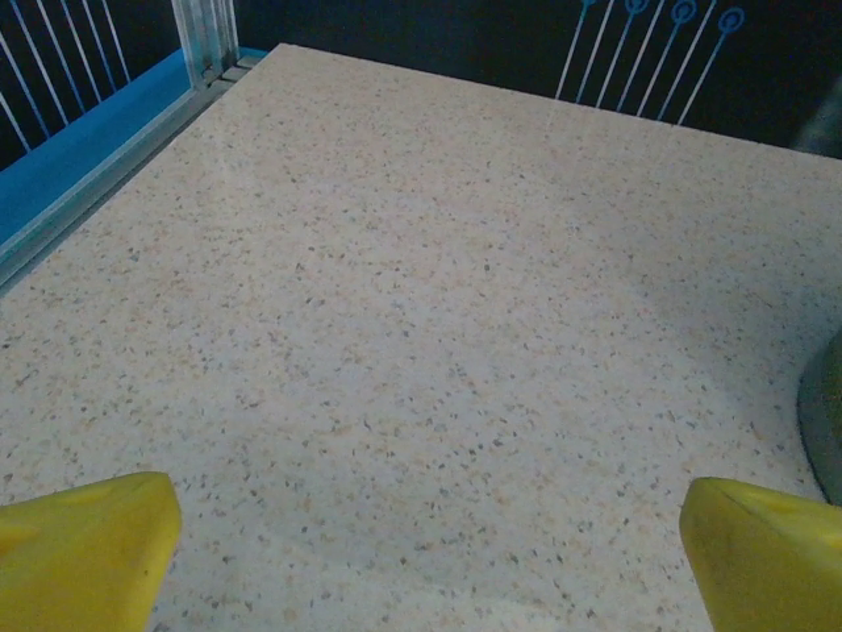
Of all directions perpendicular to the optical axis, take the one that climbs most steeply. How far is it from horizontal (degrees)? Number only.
43
